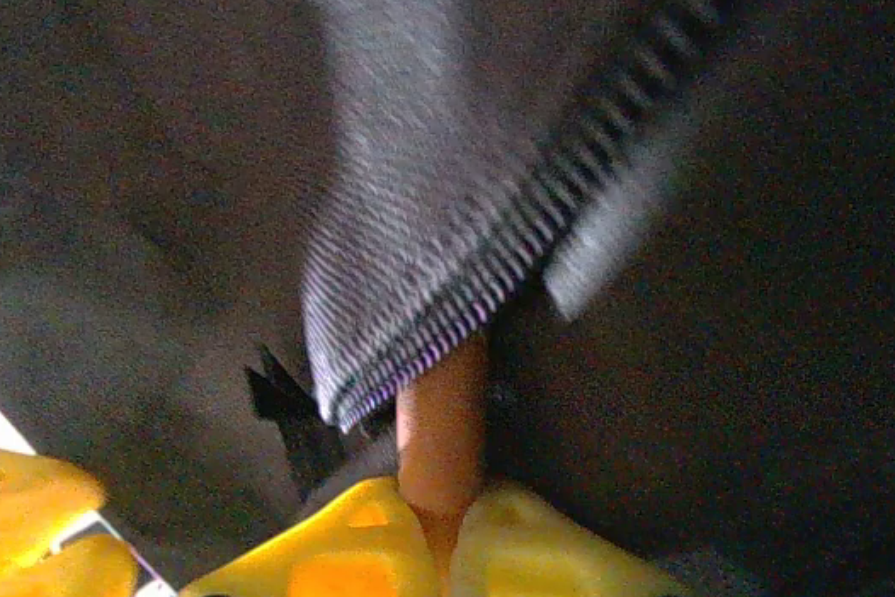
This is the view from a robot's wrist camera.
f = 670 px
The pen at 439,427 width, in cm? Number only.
1.0
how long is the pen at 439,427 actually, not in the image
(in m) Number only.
0.021
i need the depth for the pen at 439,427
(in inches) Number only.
3.1
